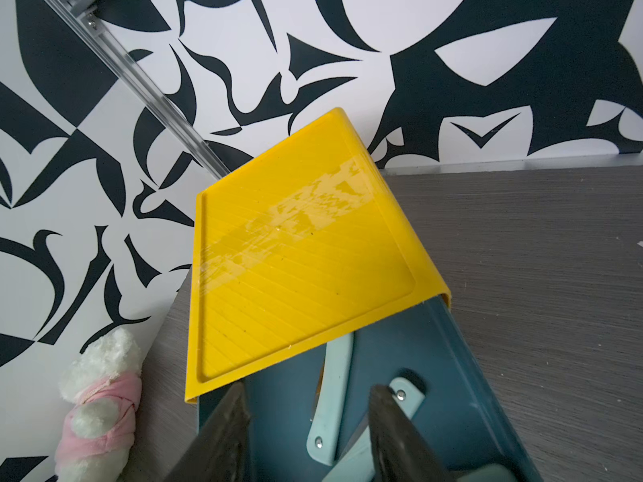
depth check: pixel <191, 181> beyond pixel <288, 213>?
yep

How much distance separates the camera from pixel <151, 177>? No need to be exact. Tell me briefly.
Looks like 578 mm.

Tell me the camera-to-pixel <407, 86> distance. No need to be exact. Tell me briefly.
Around 400 mm.

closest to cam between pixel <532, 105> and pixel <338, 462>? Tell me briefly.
Pixel <338, 462>, by the look of it.

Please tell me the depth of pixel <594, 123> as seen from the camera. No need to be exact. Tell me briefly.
About 358 mm from the camera.

